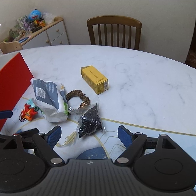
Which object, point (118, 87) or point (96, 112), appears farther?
point (118, 87)

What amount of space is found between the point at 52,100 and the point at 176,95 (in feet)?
0.947

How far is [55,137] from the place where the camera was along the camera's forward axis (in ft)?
0.349

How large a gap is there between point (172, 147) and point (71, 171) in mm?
74

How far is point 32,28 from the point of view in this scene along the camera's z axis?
2.468 feet

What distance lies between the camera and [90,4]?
75.0cm

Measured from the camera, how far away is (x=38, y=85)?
0.674 feet

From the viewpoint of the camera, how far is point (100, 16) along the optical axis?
749mm

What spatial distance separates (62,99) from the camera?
218mm

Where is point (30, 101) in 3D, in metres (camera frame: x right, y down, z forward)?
(-0.160, 0.008, 0.234)

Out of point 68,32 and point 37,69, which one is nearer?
point 37,69

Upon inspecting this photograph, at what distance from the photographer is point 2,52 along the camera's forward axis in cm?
50.6

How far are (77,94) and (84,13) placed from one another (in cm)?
97.5

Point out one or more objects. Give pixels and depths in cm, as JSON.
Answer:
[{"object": "bead bag", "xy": [90, 123], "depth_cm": 18.4}, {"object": "yellow box", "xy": [94, 79], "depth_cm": 24.3}]

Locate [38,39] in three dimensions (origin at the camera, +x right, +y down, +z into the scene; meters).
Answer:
(-0.441, -0.447, 0.684)

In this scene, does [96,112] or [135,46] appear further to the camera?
[135,46]

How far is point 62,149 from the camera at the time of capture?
7.19 inches

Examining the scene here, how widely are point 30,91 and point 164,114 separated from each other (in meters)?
0.352
